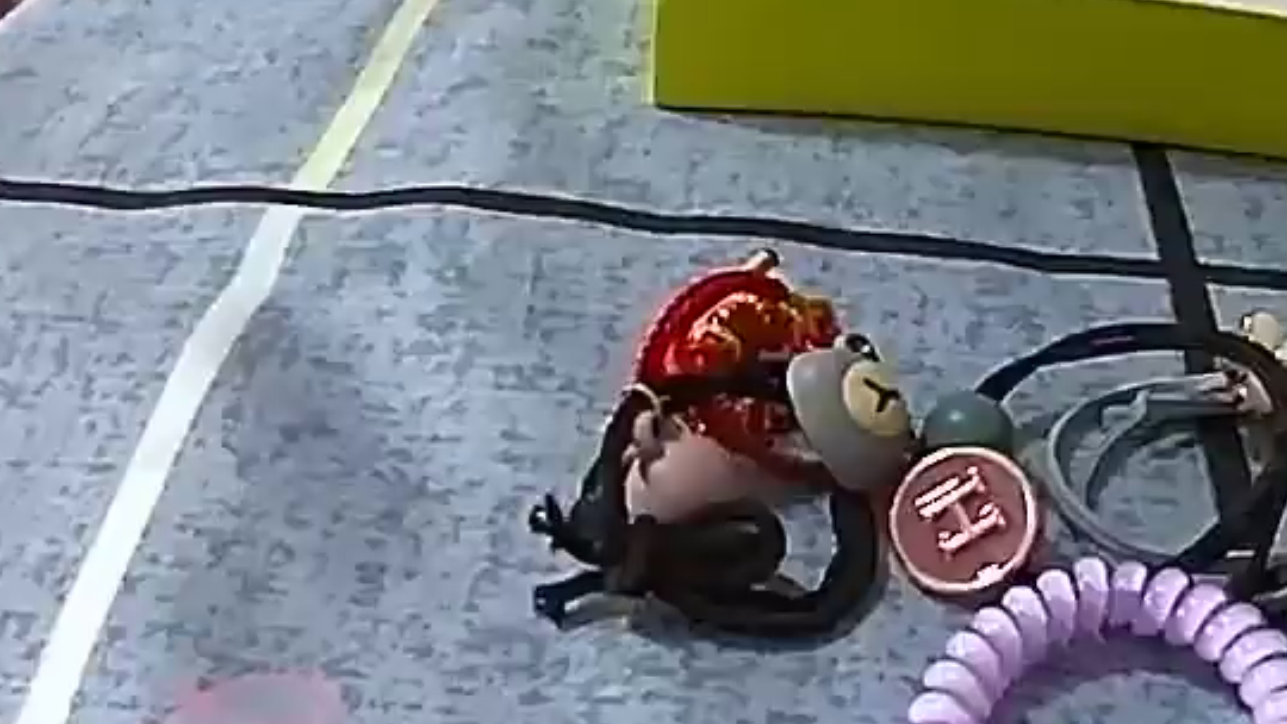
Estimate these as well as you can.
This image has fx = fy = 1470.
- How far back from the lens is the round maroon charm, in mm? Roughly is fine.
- ~190 millimeters
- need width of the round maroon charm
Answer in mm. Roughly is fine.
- ~20 millimeters
